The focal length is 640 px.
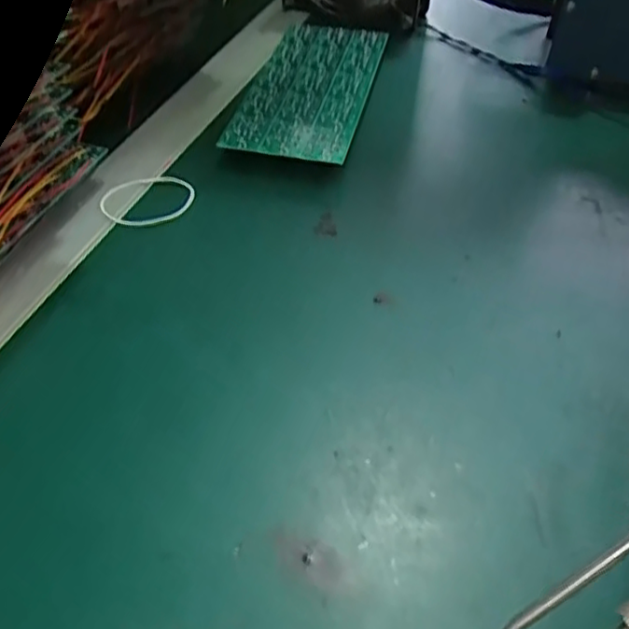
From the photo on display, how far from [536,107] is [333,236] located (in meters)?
0.185

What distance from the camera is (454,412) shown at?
0.270 metres

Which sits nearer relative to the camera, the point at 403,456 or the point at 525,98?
the point at 403,456

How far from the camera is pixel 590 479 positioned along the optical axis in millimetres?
248

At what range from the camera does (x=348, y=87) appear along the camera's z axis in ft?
1.373

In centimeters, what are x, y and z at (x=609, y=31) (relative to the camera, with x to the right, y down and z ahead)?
(18.5, -17.7, 39.7)

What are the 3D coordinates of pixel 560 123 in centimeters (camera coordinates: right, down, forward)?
(16.0, -12.5, 41.5)

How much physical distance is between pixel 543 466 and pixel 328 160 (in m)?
0.205

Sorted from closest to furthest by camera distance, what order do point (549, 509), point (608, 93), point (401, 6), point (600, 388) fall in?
point (549, 509) → point (600, 388) → point (608, 93) → point (401, 6)

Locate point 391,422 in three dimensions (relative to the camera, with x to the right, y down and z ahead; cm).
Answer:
(3.2, 4.5, 26.6)

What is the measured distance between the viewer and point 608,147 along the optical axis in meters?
0.399

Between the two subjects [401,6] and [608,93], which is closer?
[608,93]

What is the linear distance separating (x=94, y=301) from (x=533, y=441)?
210 millimetres

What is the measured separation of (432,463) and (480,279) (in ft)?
0.370

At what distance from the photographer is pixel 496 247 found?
0.342m

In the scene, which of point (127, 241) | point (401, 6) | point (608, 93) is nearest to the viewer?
point (127, 241)

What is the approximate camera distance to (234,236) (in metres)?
0.345

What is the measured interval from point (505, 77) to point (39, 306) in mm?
342

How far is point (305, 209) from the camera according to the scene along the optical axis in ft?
1.162

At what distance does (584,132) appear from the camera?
408mm

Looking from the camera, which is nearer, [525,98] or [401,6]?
[525,98]

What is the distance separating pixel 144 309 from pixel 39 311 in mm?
49

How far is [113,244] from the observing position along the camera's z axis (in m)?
0.337
